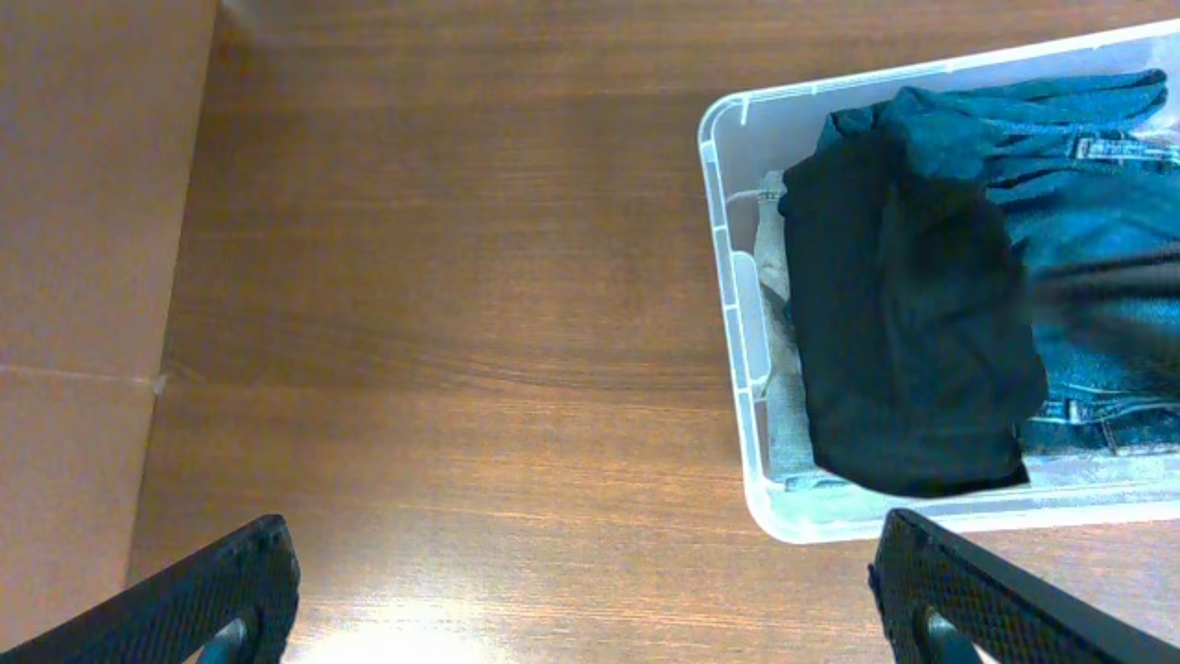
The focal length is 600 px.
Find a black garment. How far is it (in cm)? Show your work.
Location: (924, 369)
Edges: (881, 133), (943, 495)
Size in the image = √((943 − 881)² + (495 − 133)²) = 367 px
Physical size ≈ 22.9 cm
Distance from the camera = focal length × physical size ÷ size in the image = 600 × 22.9 ÷ 367 = 37.4 cm
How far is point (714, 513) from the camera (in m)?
0.475
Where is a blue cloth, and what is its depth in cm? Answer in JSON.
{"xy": [1092, 209], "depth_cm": 37.7}
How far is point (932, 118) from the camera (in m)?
0.375
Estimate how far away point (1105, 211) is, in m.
0.376
